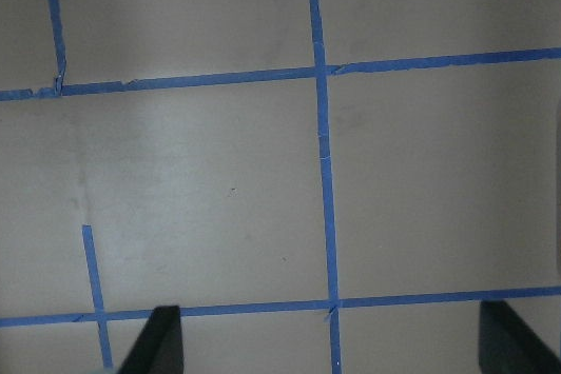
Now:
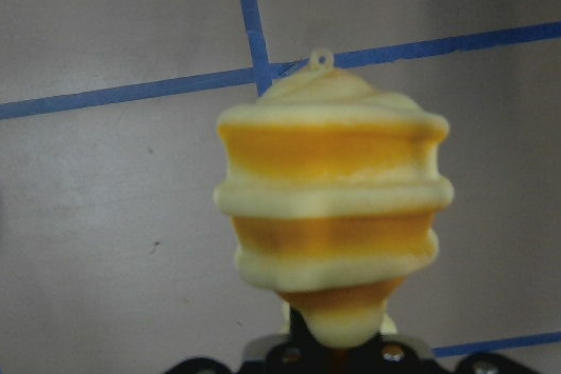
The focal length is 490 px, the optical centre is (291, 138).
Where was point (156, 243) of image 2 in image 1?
[232, 189]
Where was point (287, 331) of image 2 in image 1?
on the gripper
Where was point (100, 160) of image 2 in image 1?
[204, 123]
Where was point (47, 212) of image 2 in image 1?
[161, 158]
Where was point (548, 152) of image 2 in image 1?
[514, 142]
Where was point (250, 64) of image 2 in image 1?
[313, 64]
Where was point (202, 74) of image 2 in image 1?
[281, 68]
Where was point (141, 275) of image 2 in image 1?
[218, 213]
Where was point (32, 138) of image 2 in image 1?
[160, 104]
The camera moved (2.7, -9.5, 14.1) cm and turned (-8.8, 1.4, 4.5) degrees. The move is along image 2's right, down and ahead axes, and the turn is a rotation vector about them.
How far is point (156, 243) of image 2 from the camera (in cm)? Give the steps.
Same point in image 1: (232, 189)
Lens distortion: small
Without the rotation = (232, 189) rotated by (8.8, -1.4, -4.5) degrees = (221, 119)
Disparity in y = 119 − 243 = -124 px
Pixels from centre = 119 − 138 = -19 px
Depth = (focal length × move down − pixels from centre × move ahead) / disparity = (490 × (-9.5) − (-19) × 14.1) / (-124) = (-4655 − (-267.9)) / (-124) = -4387.1 / (-124) = 35.4 cm
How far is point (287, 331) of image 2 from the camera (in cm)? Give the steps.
Same point in image 1: it moves with the camera, so can't triangulate
Depth by eye ≈ 13.4 cm
